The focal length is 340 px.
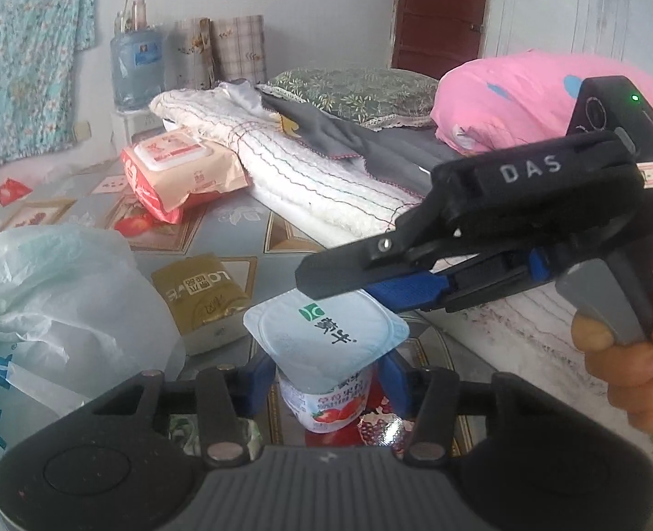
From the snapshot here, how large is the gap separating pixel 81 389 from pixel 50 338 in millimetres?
28

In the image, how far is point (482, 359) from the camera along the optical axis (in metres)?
0.228

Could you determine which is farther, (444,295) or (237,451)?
(444,295)

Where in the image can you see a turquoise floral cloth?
(17, 56)

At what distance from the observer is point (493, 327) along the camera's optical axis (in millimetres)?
218

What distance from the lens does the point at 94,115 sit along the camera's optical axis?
4.378 feet

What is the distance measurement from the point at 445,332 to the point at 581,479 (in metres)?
0.208

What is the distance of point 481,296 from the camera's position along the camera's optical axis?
0.581ft

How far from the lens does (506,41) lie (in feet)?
5.708

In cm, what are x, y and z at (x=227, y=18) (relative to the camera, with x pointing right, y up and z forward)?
(-52.5, 132.3, 143.6)

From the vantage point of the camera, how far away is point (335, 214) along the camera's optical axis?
30.5 centimetres

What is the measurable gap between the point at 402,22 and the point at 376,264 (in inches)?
116.95

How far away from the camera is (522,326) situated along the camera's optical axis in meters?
0.207

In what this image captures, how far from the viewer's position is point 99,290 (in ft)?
0.479

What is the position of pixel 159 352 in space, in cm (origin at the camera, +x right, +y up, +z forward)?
(-8.6, -4.4, 15.9)

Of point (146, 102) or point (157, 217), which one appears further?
point (146, 102)

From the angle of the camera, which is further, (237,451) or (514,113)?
(514,113)

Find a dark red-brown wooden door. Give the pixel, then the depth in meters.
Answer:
(442, 15), 1.985 meters

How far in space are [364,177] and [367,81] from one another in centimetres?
47.1
